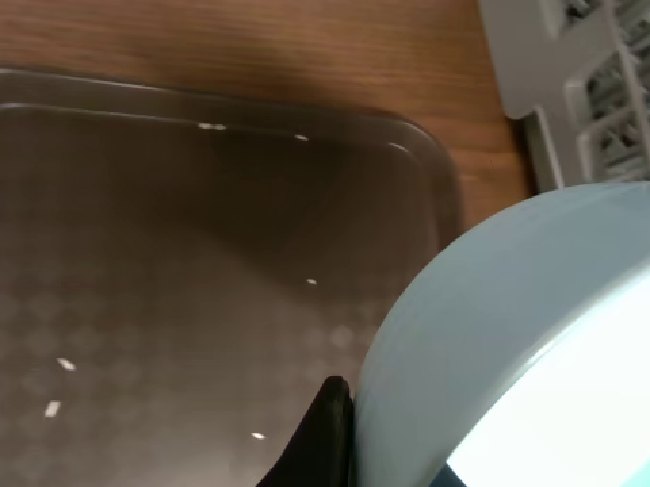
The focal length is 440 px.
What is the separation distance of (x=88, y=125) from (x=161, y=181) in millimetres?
47

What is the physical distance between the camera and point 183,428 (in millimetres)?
227

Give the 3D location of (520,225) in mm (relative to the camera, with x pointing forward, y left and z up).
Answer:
(73, -34, 3)

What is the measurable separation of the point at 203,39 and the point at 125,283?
6.18 inches

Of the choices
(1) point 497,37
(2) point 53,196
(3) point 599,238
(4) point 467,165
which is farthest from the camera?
(1) point 497,37

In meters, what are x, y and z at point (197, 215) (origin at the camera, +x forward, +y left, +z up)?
(0.253, 0.071, 0.015)

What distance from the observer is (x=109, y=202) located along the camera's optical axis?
0.24 meters

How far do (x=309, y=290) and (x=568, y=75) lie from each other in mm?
231

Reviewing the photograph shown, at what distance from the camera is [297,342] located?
0.834 feet

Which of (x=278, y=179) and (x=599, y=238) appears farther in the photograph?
(x=278, y=179)

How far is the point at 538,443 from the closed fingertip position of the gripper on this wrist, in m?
0.04

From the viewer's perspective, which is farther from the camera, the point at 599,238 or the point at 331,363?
the point at 331,363

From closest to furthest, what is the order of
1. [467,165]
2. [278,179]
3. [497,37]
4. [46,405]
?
[46,405]
[278,179]
[467,165]
[497,37]

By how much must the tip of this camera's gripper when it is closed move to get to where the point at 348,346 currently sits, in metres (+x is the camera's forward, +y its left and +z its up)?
(0.168, -0.008, -0.028)

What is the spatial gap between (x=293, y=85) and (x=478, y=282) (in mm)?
254

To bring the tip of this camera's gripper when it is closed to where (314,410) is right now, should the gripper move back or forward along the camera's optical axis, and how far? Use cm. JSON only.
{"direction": "back", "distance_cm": 1.9}

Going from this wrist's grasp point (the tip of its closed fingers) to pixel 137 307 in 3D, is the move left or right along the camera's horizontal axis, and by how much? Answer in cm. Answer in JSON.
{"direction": "left", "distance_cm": 10.3}

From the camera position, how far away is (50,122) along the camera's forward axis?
0.24 meters

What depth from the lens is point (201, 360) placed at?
0.778 feet

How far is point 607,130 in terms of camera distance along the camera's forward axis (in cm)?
27.4

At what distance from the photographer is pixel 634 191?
0.07m

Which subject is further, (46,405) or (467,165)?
(467,165)

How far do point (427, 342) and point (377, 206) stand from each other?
0.22 meters

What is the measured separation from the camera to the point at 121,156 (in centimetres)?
24.7

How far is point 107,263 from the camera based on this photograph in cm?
23.4

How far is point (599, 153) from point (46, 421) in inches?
13.91

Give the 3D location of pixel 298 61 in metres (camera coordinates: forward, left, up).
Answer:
(0.299, 0.017, 0.123)
